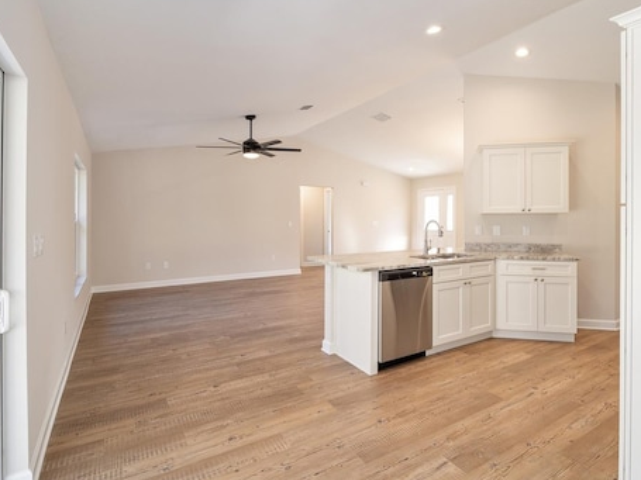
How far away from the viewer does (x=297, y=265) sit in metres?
9.11

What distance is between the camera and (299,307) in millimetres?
5737

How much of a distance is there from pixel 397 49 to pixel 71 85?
2828 mm

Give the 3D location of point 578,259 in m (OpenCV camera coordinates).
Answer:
(2.69, 0.21, 3.82)

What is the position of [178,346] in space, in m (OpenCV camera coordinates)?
(-1.37, 1.05, 4.11)

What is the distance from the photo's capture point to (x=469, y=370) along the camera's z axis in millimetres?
3159

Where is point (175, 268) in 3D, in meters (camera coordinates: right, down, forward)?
(-2.71, 0.53, 7.91)

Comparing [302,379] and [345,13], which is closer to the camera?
[345,13]

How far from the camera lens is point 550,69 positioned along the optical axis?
13.2ft

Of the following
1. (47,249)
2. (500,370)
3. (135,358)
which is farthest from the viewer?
(135,358)

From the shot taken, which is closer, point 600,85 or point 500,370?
point 500,370

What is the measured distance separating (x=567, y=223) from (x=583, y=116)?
1.24 meters

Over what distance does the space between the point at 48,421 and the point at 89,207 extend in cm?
477

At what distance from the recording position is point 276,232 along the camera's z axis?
8.84 meters

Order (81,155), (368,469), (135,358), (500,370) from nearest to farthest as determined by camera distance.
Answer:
(368,469), (500,370), (135,358), (81,155)

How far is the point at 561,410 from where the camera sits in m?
2.44

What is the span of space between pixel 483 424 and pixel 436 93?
4.61 m

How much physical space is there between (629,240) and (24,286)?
102 inches

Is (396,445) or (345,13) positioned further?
(345,13)

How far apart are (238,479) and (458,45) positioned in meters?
3.78

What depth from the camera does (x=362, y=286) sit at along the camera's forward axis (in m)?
3.27

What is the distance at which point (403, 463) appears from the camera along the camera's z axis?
2011 millimetres

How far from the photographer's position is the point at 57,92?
2.94m
